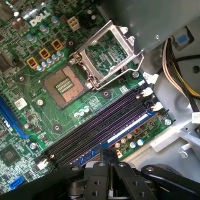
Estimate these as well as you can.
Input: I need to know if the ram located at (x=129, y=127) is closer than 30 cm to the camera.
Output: Yes.
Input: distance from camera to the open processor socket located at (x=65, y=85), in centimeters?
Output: 20.2 cm or so.
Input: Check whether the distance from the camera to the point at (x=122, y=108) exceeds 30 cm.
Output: No.
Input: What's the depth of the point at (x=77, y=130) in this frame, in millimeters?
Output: The camera is 199 mm from the point at (x=77, y=130).
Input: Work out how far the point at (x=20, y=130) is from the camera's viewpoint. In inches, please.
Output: Its depth is about 7.6 in.
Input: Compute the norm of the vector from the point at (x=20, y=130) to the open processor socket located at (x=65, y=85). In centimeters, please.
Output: I get 7.5 cm.
